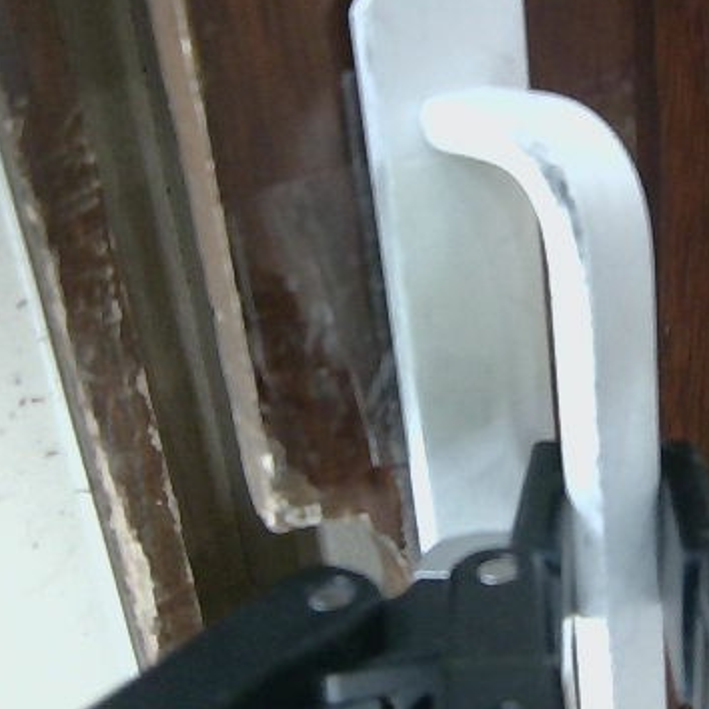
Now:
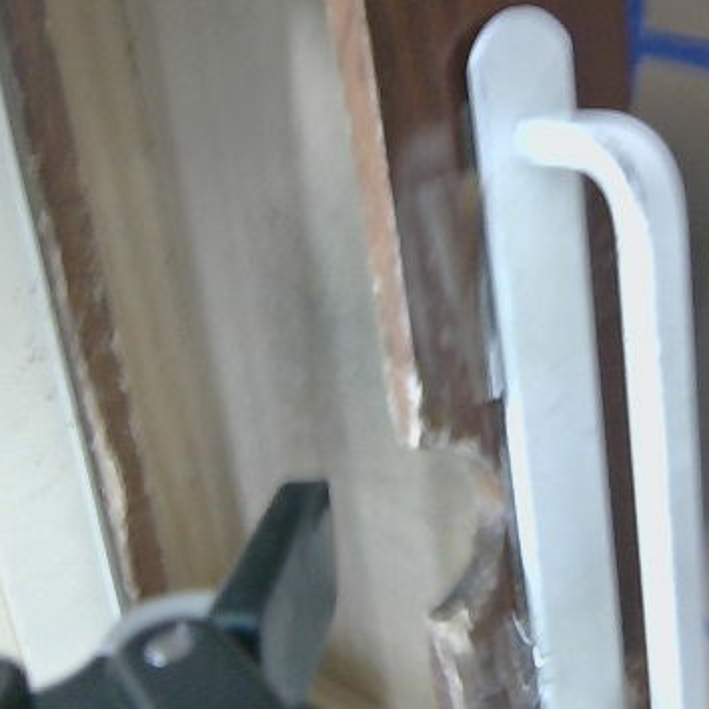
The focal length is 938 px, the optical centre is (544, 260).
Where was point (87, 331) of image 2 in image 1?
[100, 366]
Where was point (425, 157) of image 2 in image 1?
moved
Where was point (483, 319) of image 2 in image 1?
moved
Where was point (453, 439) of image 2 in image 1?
moved
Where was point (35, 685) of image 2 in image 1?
on the gripper
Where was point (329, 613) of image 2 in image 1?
on the gripper
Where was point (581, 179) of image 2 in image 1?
moved
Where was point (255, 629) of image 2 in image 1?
on the gripper
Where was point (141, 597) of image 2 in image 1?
out of view
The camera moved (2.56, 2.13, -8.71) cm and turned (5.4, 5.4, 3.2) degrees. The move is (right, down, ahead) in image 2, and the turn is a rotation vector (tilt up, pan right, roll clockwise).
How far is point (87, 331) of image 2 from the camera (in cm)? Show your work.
Match in image 1: (100, 366)
Lens distortion: small
Without the rotation = (100, 366) rotated by (-5.4, -5.4, -3.2) degrees = (-13, 494)
Disparity in y = 494 - 331 = 163 px
Pixels from centre = 494 - 260 = 234 px
Depth = (focal length * move down - pixels from centre * move ahead) / disparity = (938 * 2.13 - 234 * (-8.71)) / 163 = (1997.94 - (-2038.14)) / 163 = 4036.08 / 163 = 24.8 cm
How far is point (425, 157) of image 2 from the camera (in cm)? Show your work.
Match in image 1: it moved, so can't triangulate
Depth: about 16.4 cm
